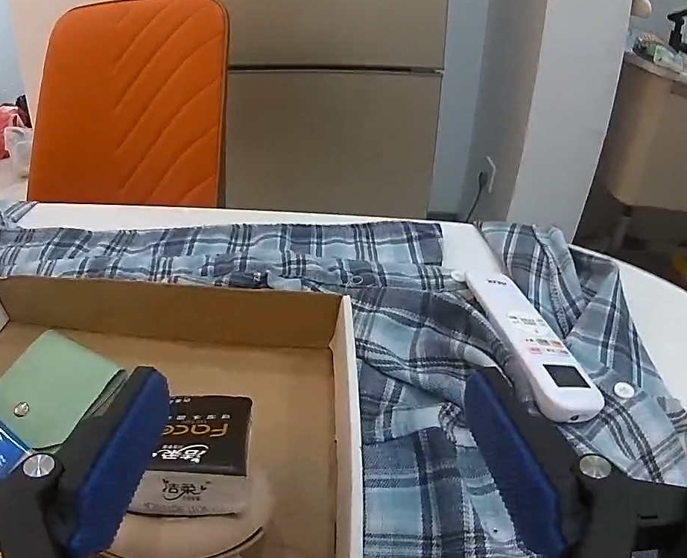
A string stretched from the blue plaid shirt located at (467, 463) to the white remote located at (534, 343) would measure 7.8 centimeters.
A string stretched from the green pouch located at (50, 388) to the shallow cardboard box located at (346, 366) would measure 16.4 centimeters.
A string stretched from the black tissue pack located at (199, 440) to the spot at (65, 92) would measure 61.3 centimeters.
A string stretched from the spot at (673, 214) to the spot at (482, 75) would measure 106.9 centimeters.
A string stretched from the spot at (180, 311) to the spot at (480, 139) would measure 136.2 centimeters.
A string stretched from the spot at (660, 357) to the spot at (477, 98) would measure 136.6 centimeters.
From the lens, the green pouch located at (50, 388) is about 21.2 centimeters away.
